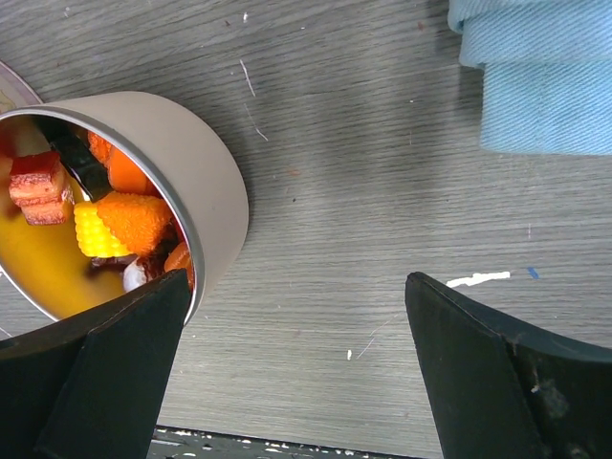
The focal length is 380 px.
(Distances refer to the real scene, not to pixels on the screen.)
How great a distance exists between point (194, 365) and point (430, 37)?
260 millimetres

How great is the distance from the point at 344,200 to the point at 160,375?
11.6 centimetres

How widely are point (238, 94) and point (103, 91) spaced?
0.08 metres

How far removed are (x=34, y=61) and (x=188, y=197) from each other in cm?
13.8

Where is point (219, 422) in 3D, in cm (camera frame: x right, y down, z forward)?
(-6.7, 15.6, 30.9)

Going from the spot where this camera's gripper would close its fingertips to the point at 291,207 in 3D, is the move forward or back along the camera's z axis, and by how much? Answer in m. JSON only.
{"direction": "forward", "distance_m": 0.052}

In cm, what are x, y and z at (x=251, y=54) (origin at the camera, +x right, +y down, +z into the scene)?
(-2.2, -8.2, 17.0)

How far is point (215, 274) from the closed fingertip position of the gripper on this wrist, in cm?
4.3

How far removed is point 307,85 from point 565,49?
0.10 meters

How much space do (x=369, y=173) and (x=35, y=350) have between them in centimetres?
14.8

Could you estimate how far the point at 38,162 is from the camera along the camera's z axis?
0.17m

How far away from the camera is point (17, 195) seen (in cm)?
17.4

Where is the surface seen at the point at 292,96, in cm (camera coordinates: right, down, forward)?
(-0.4, -6.4, 17.4)

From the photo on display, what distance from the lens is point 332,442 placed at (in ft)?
0.93

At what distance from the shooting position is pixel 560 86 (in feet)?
0.39

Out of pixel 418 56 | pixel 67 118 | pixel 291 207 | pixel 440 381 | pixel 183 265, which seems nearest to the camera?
pixel 440 381

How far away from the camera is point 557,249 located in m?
0.17

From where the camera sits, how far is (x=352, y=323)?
0.742 feet

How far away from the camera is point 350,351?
0.775ft

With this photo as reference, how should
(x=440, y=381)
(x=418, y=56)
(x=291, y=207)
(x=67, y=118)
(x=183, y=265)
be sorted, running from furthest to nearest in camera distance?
1. (x=291, y=207)
2. (x=183, y=265)
3. (x=418, y=56)
4. (x=67, y=118)
5. (x=440, y=381)

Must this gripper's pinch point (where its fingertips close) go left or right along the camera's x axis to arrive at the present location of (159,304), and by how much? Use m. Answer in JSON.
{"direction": "left", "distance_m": 0.043}

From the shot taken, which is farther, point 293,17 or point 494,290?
point 494,290

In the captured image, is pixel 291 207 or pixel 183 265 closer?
pixel 183 265

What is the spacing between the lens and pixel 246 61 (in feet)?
0.57

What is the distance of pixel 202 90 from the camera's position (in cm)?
18.4

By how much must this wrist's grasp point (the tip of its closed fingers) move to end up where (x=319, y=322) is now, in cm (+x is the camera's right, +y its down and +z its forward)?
(1.4, 3.7, 8.3)
